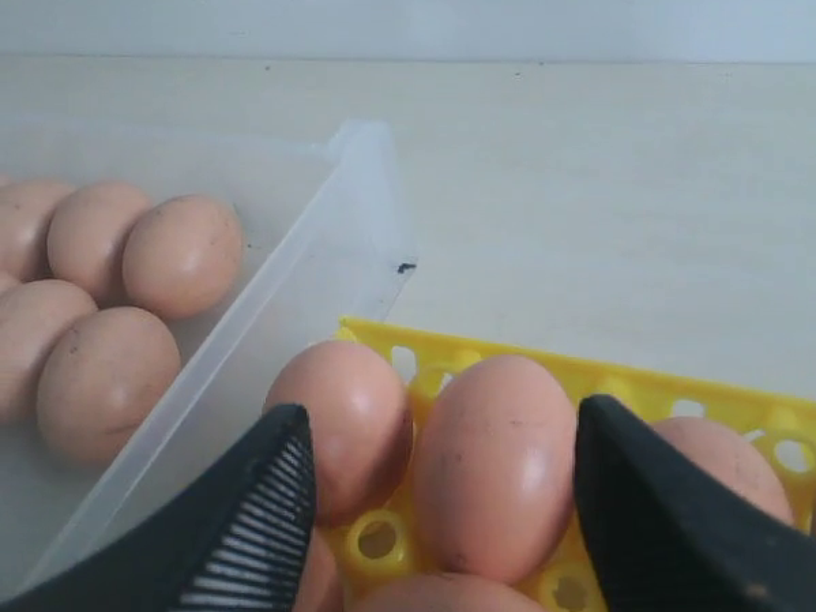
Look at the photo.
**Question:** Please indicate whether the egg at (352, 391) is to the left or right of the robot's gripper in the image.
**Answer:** Left

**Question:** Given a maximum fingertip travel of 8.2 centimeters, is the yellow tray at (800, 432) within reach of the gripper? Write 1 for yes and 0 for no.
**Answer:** 0

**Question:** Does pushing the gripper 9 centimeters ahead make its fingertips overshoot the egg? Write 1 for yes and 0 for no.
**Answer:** 1

